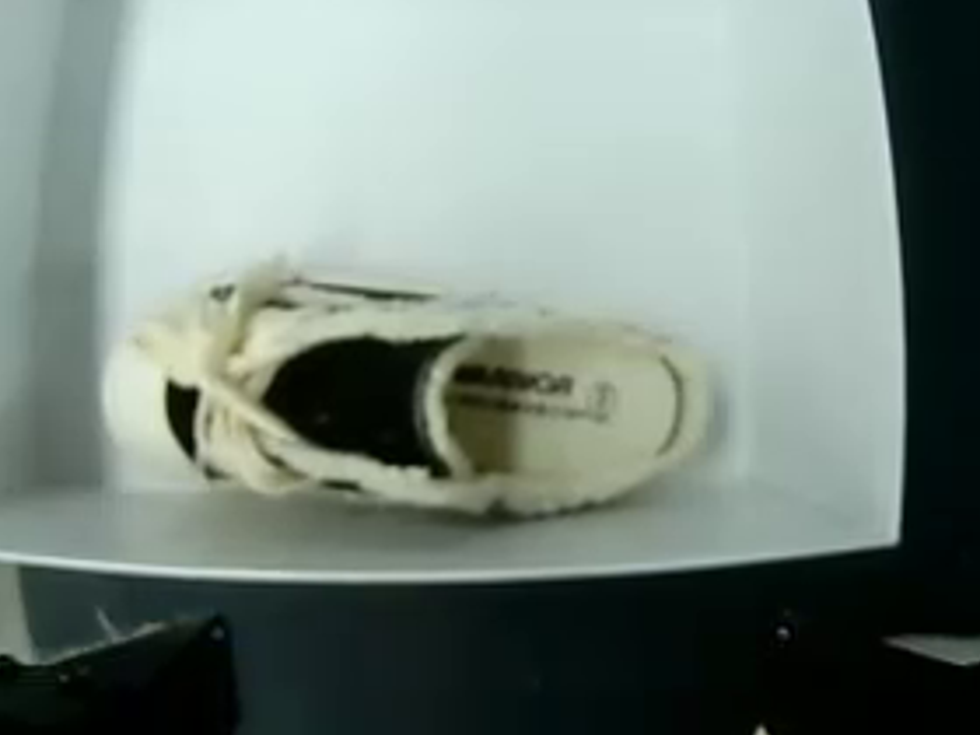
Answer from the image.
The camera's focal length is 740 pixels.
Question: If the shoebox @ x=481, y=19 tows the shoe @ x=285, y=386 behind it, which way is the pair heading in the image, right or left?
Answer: Right.

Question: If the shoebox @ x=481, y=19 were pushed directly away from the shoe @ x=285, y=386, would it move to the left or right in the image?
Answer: Right.

